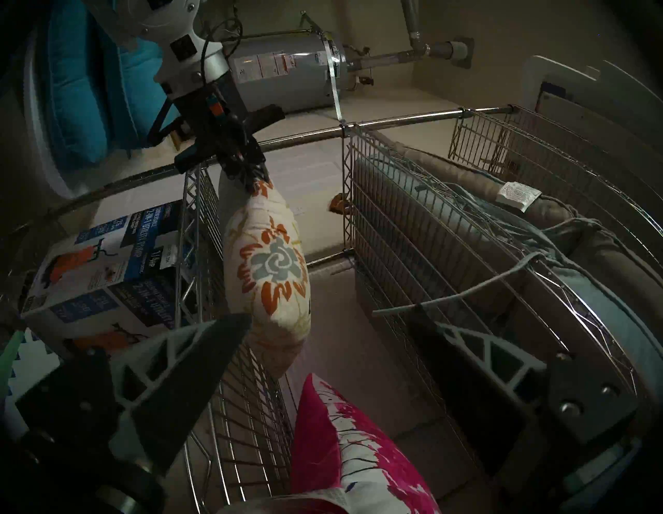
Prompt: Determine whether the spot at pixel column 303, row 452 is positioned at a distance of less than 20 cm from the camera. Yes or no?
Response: no

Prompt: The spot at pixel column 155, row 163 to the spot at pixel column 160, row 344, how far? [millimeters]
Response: Roughly 2145 mm in a straight line.

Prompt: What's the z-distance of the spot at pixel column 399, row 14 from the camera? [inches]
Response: The spot at pixel column 399, row 14 sits about 83.4 in away.

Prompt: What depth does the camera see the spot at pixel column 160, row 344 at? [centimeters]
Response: Looks like 7.2 cm.

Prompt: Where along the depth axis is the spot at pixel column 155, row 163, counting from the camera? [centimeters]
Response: Somewhere near 170.3 cm.

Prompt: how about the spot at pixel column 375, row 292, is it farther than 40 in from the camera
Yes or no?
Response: no

